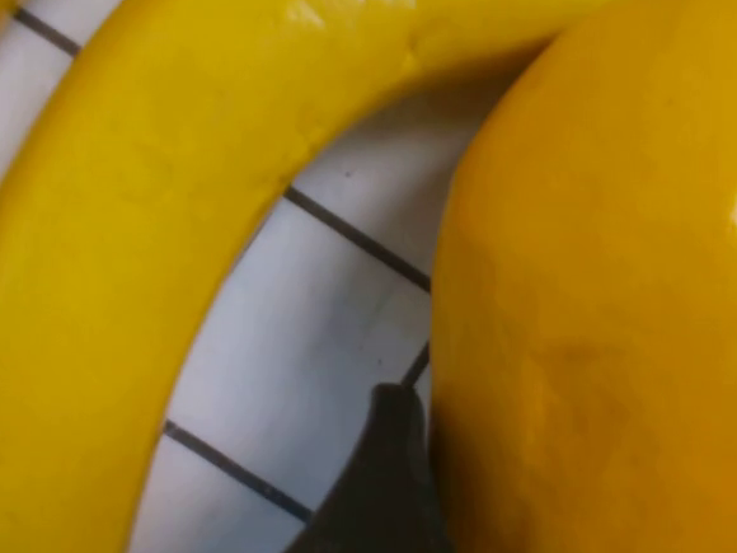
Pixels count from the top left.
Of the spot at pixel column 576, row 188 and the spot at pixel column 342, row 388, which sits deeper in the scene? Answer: The spot at pixel column 342, row 388 sits farther back.
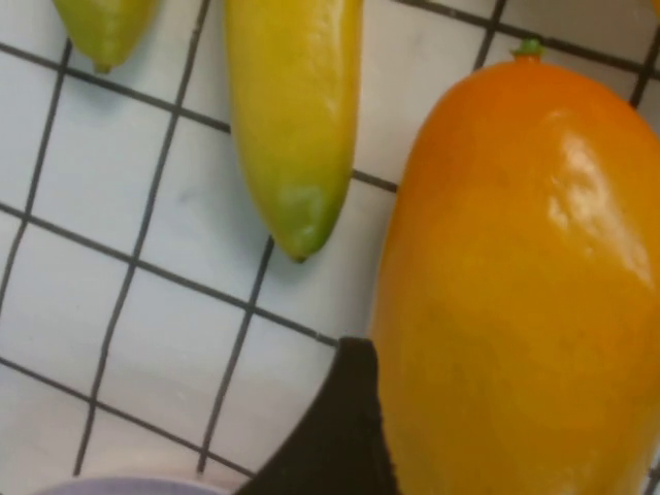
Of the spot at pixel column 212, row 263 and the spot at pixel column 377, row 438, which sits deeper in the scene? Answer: The spot at pixel column 212, row 263 sits farther back.
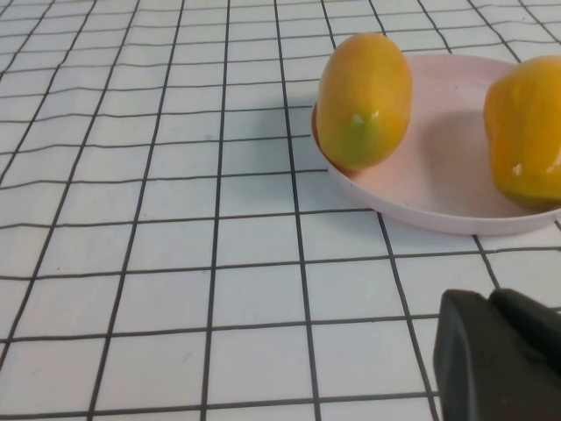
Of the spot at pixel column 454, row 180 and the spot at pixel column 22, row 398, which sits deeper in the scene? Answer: The spot at pixel column 454, row 180 sits farther back.
